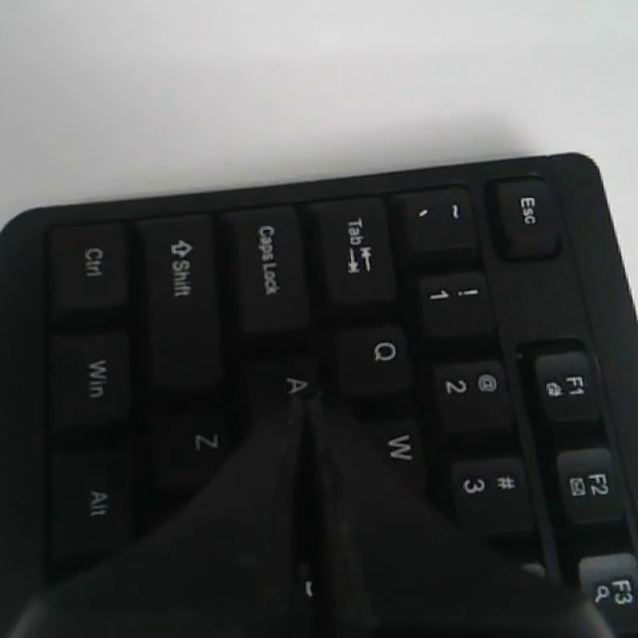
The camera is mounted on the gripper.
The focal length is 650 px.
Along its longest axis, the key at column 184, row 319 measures 3.7 centimetres.
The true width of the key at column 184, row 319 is 1.5 centimetres.
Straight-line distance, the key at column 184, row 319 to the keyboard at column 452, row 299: 5.6 centimetres.
